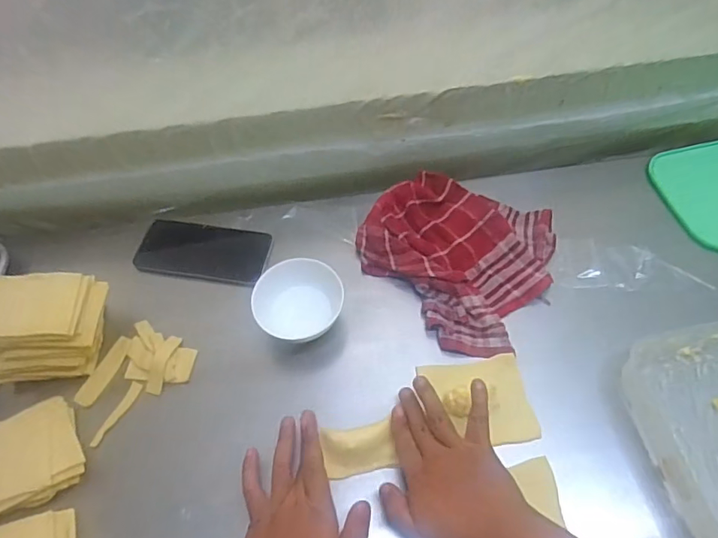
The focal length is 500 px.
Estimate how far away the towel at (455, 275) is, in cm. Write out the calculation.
Edge pixels: (357, 227), (547, 290)
True size ≈ 24.6 cm
Size in pixels = √((547 − 357)² + (290 − 227)²) = 200 px
Distance = focal length × true size / size in pixels = 500 × 24.6 / 200 = 61.5 cm
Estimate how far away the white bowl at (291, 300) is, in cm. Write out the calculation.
Edge pixels: (250, 300), (344, 300)
True size ≈ 10.7 cm
Size in pixels = 344 − 250 = 94 px
Distance = focal length × true size / size in pixels = 500 × 10.7 / 94 = 56.9 cm
